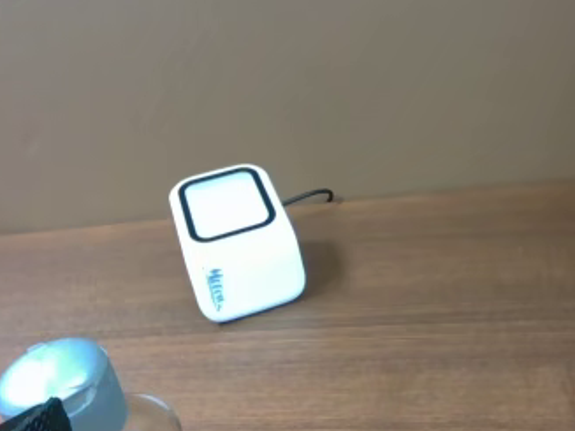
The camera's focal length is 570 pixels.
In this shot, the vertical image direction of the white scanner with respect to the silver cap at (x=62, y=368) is up.
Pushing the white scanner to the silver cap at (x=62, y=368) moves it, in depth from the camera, closer
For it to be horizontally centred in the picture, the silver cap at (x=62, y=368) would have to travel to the right.
